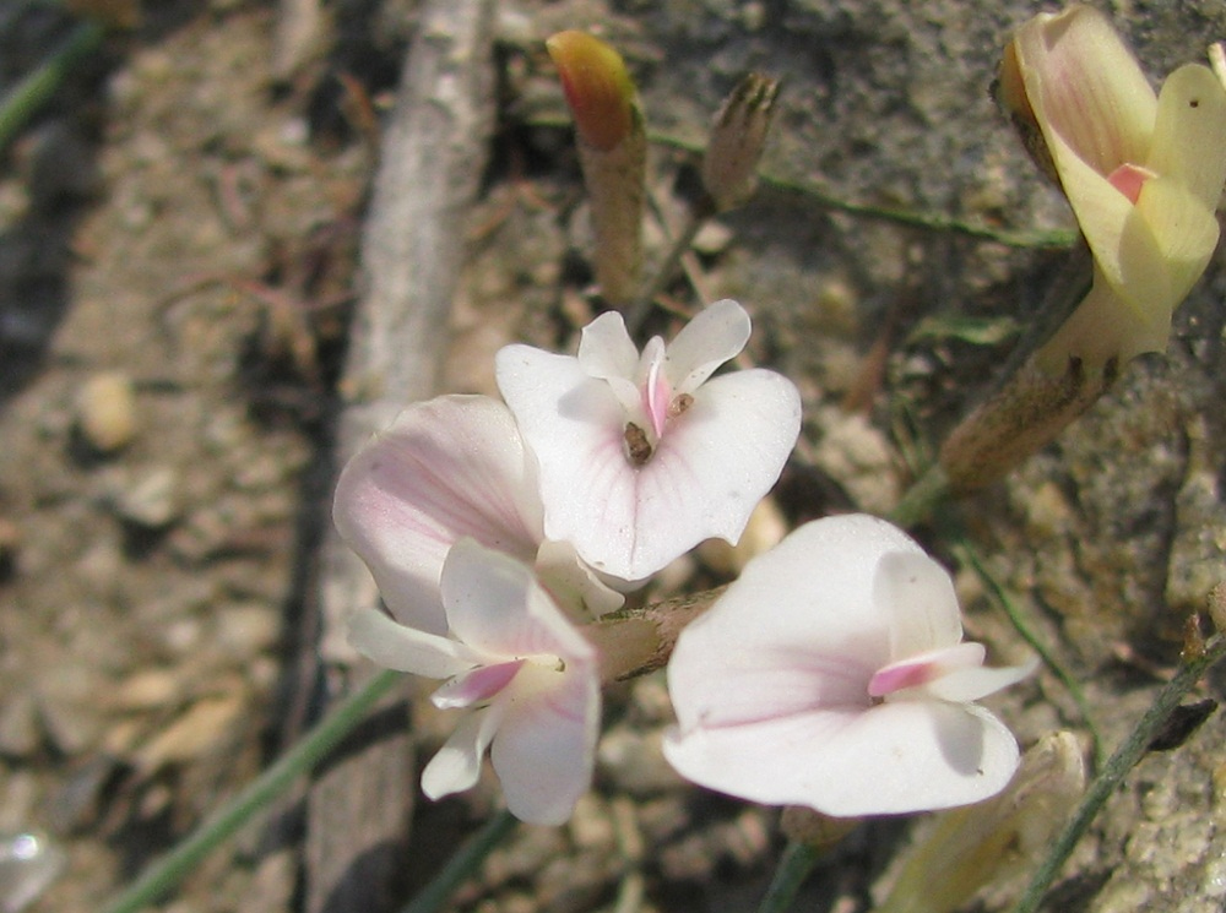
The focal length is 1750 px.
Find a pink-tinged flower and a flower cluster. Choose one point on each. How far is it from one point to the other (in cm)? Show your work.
Pink-tinged flower: pixel (837, 680), depth ≈ 9.5 cm
Flower cluster: pixel (613, 521), depth ≈ 9.9 cm
Offset across the image ≈ 1.5 cm
Depth offset = 9.9 - 9.5 = 0.4 cm
Distance = sqrt(offset across the image^2 + depth offset^2) = sqrt(1.5^2 + 0.4^2) = 1.6 cm
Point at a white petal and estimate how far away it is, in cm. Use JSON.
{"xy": [856, 757], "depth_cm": 9.1}
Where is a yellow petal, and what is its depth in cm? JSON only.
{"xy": [1099, 211], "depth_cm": 9.7}
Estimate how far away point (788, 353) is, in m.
0.137
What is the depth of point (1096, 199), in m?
0.097
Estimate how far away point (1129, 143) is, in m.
0.100
